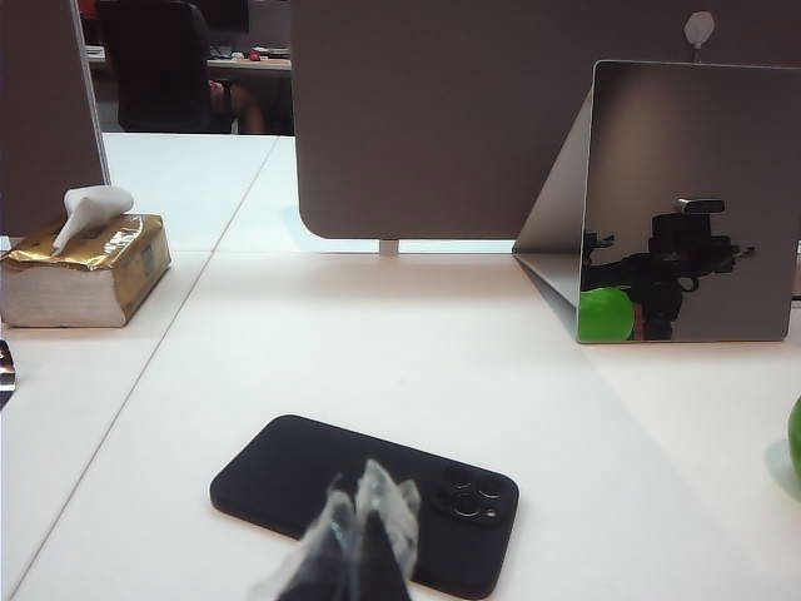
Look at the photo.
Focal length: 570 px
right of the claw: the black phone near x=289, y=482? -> No
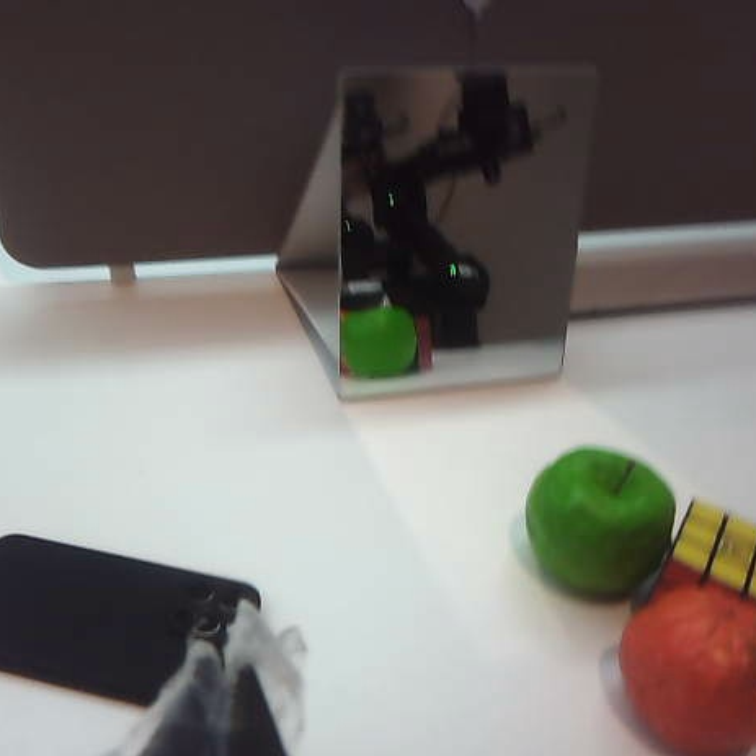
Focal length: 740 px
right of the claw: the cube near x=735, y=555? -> Yes
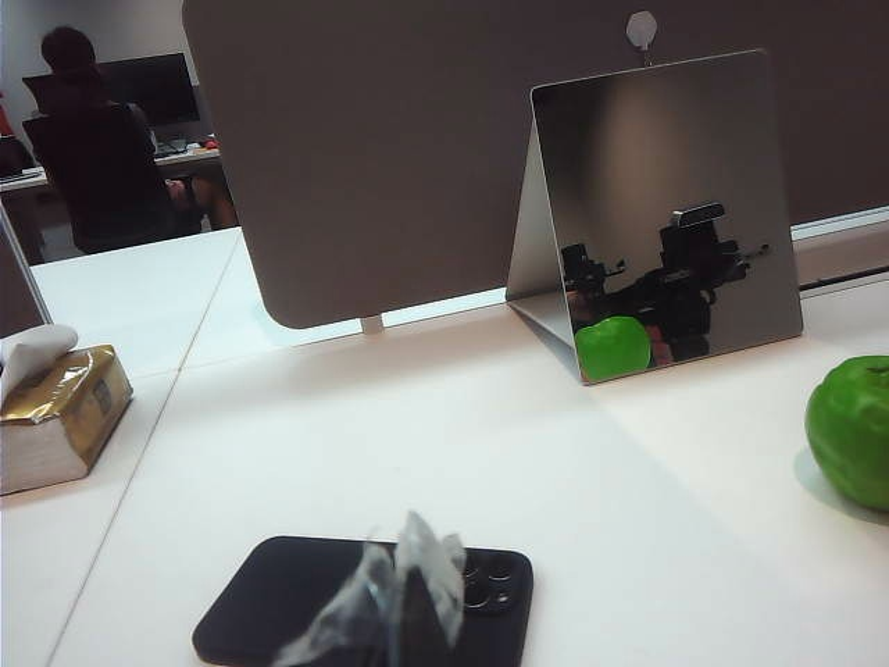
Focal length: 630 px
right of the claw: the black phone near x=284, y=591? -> No
